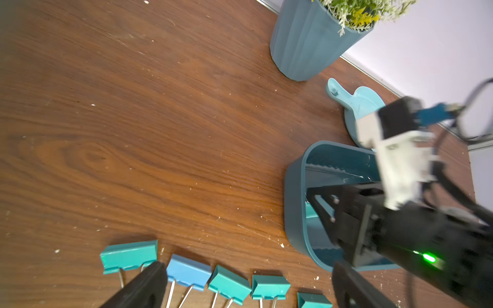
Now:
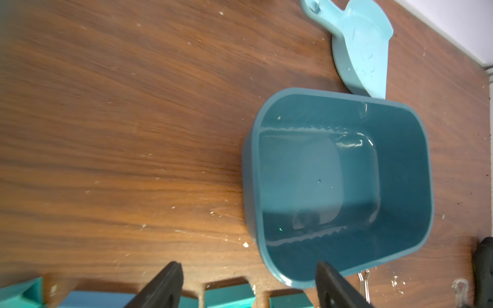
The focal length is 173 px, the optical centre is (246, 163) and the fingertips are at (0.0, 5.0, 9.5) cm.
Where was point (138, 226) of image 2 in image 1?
[216, 217]
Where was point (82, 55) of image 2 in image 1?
[199, 108]
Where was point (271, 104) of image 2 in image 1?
[312, 148]
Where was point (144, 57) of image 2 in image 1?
[231, 112]
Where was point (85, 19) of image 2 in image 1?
[203, 89]
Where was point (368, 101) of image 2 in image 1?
[370, 153]
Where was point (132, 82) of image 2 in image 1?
[222, 125]
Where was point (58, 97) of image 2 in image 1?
[184, 130]
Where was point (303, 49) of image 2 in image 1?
[324, 115]
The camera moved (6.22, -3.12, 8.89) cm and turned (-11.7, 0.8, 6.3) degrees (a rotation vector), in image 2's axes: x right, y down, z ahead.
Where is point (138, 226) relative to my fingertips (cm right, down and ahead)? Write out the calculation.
Match in image 1: (216, 217)
Lens distortion: small
Corrected for the turn = (216, 217) rotated by (11.7, -0.8, -6.3) degrees = (219, 183)
Parallax in x = 219 - 138 = 81 px
Pixels from centre = 219 - 246 = -27 px
Depth = (focal length × move right - pixels from centre × move ahead) / parallax = (173 × 6.22 - (-27) × 8.89) / 81 = (1076.06 - (-240.03)) / 81 = 1316.09 / 81 = 16.2 cm
Right of the camera ≈ -10.1 cm
Down from the camera ≈ 5.6 cm
From the fingertips = (right, down, depth) - fingertips = (-10.1, 5.6, 16.2) - (0.0, 5.0, 9.5) = (-10.1, 0.6, 6.7) cm
Between the fingers? no
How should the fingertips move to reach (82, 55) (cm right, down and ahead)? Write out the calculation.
Match in image 1: (199, 108)
Lens distortion: small
Corrected for the turn = (199, 108) rotated by (11.7, -0.8, -6.3) degrees = (184, 72)
Parallax in x = 184 - 82 = 102 px
Pixels from centre = 184 - 246 = -62 px
Depth = (focal length × move right - pixels from centre × move ahead) / parallax = (173 × 6.22 - (-62) × 8.89) / 102 = (1076.06 - (-551.18)) / 102 = 1627.24 / 102 = 16.0 cm
Right of the camera ≈ -15.2 cm
Down from the camera ≈ -9.4 cm
From the fingertips = (right, down, depth) - fingertips = (-15.2, -9.4, 16.0) - (0.0, 5.0, 9.5) = (-15.2, -14.4, 6.5) cm
Between the fingers? no
